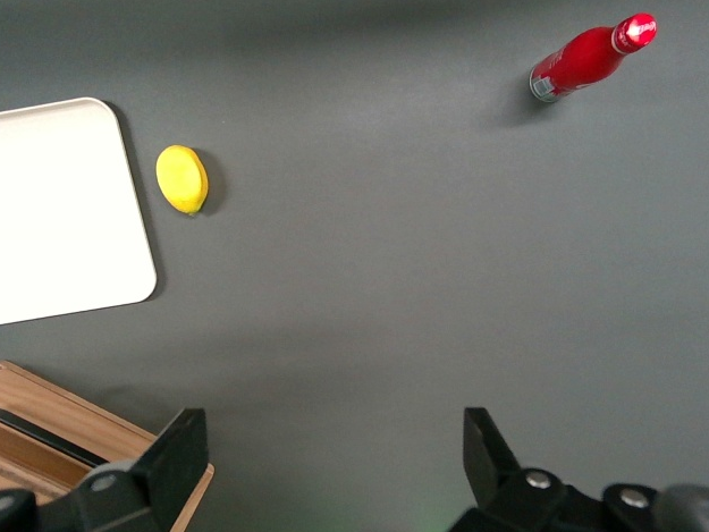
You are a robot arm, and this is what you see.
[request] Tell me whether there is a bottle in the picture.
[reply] Yes, there is a bottle in the picture.
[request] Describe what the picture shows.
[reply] A robot gripper's black fingers are over a grey surface holding a yellow lemon-like object, a red bottle, a white tray-like object and a wooden item at the lower left.
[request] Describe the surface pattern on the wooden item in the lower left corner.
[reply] Brown wood grain
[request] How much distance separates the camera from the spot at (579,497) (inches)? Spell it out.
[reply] four inches
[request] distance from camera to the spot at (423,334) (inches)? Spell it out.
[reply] twenty-four inches
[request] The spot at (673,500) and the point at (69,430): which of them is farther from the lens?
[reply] the point at (69,430)
